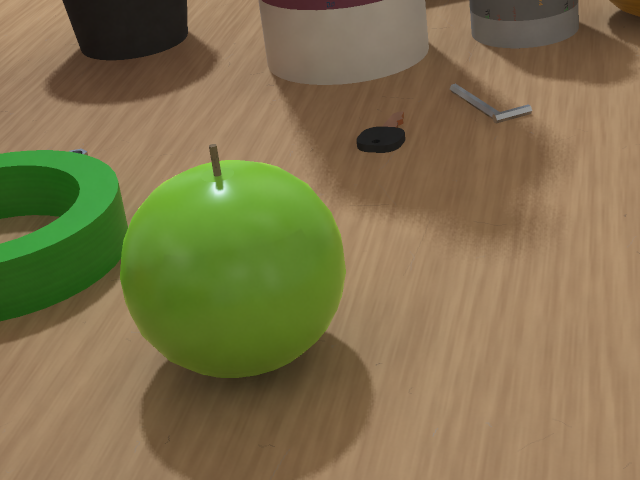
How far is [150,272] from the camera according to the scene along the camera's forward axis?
1.289 feet

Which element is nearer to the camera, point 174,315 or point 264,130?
point 174,315

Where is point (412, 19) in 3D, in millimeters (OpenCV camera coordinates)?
(48, -113, 655)

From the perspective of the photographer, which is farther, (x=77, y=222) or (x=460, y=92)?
(x=460, y=92)

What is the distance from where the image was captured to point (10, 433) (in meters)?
0.412

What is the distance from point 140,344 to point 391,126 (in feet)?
0.626

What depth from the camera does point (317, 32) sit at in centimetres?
64.1

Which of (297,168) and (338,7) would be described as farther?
(338,7)

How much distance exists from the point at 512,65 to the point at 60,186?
9.57 inches

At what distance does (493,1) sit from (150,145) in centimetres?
19.6

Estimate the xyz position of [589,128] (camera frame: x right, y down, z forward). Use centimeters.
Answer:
(12.0, -5.0, 56.9)

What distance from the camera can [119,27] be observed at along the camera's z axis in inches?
28.15

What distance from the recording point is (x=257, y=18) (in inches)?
30.14

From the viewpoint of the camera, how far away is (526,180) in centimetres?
53.0

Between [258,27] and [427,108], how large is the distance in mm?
176

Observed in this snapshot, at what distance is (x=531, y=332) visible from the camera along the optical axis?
16.85 inches

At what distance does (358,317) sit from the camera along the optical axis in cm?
45.0
